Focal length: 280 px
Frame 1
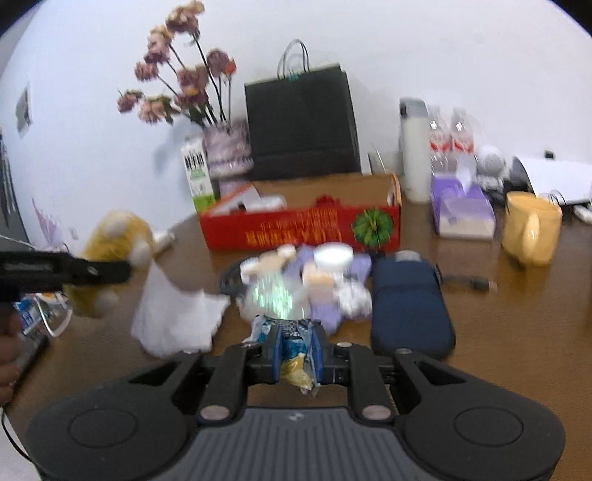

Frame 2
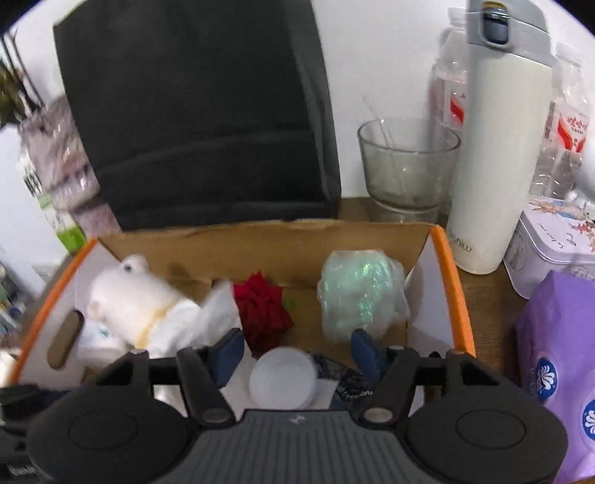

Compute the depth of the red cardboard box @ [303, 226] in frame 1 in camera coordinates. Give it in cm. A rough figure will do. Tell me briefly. 40 cm, roughly.
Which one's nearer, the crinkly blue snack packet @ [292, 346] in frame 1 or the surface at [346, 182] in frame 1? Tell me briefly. That's the crinkly blue snack packet @ [292, 346] in frame 1.
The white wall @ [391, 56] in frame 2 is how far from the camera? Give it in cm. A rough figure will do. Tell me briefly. Close to 20 cm.
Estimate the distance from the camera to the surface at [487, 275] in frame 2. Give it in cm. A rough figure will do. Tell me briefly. Maybe 21 cm.
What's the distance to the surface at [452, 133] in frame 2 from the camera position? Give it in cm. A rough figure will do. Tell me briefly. About 19 cm from the camera.
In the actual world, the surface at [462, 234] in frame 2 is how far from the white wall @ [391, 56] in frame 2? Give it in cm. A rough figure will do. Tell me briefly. About 19 cm apart.
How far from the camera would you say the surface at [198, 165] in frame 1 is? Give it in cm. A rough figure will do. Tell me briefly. 71 cm.
